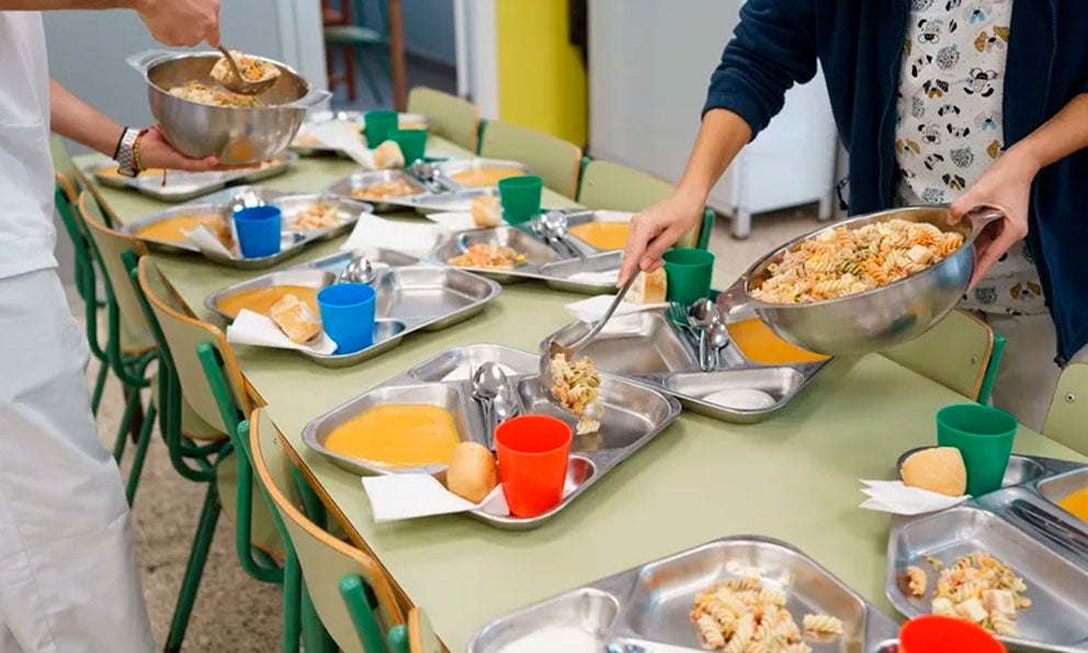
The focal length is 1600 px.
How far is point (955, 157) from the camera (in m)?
1.743
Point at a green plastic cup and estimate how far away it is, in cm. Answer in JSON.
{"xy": [978, 442], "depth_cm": 142.5}
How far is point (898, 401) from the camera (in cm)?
166.0
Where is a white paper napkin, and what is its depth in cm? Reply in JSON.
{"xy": [422, 498], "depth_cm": 145.7}
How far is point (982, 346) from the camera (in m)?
1.696
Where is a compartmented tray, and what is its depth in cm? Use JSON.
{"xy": [454, 394], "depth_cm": 168.1}
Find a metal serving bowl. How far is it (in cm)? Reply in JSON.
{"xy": [871, 305], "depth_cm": 146.4}
